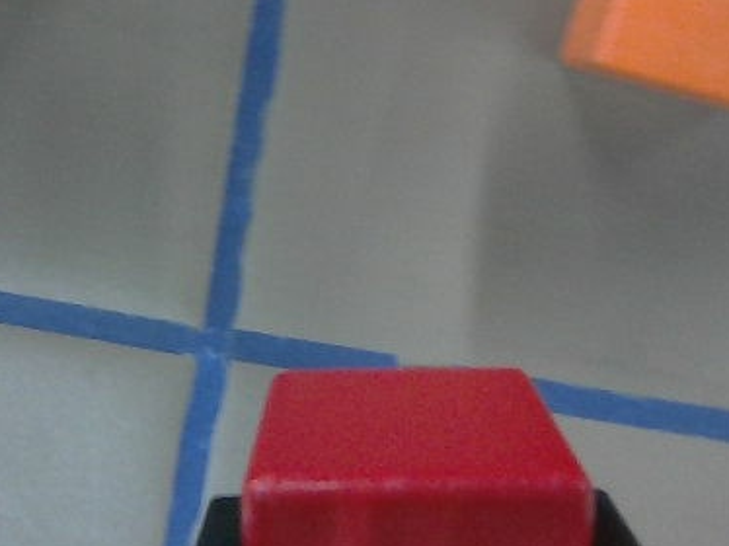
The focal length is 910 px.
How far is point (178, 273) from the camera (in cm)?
26.9
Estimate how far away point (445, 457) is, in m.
0.131
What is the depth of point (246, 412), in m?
0.275
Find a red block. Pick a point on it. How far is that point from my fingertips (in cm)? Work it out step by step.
Where the fingertips would meet: pixel (405, 541), depth ≈ 16.0 cm
Red block: pixel (420, 515), depth ≈ 12.4 cm
Forward = object depth − fingertip depth = 12.4 − 16.0 = -3.6 cm
Right of the fingertips ≈ -0.1 cm
Down from the fingertips ≈ -1.7 cm
Straight-line distance = √(forward² + right² + down²) = √((-3.6)² + (-0.1)² + (-1.7)²) = 4.0 cm
